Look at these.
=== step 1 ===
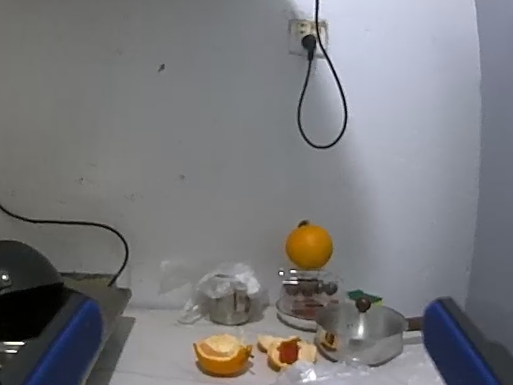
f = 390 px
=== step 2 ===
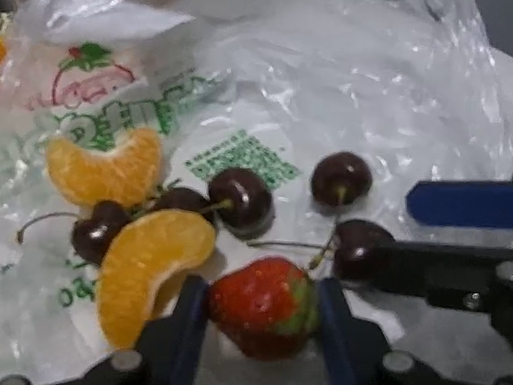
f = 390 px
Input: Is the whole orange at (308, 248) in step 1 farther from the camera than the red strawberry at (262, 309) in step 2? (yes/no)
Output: yes
